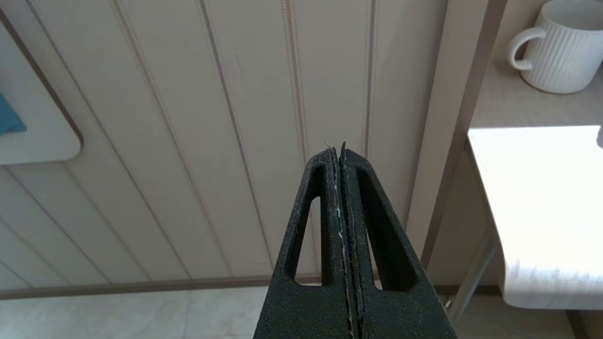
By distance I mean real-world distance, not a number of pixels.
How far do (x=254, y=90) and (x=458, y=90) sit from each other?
30.6 centimetres

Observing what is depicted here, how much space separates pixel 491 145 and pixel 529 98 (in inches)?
4.07

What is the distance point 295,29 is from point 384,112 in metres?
0.201

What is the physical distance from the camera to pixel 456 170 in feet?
1.672

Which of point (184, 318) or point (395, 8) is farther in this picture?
point (184, 318)

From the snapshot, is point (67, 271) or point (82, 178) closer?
point (82, 178)

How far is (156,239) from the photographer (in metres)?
0.890

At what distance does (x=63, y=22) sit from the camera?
0.539 meters

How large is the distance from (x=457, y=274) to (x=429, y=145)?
0.491 metres

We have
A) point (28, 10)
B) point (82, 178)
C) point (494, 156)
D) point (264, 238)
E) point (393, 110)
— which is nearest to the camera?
point (494, 156)

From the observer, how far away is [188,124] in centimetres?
67.0

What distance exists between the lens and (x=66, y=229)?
2.801 feet

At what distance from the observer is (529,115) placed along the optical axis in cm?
48.5

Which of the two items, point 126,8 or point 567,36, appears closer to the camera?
point 567,36

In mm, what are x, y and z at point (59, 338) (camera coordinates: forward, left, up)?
(974, 594, -417)

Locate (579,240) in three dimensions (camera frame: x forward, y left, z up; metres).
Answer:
(0.376, -0.264, -0.068)

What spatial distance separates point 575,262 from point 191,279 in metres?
0.860

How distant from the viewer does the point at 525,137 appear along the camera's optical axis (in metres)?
0.463

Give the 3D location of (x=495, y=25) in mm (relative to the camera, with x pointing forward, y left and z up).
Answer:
(373, -180, 133)

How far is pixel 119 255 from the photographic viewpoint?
928 mm

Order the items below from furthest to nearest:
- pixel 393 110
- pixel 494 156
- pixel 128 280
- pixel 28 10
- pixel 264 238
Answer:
pixel 128 280, pixel 264 238, pixel 393 110, pixel 28 10, pixel 494 156

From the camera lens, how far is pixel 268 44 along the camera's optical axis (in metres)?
0.574

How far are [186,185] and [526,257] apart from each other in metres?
0.591
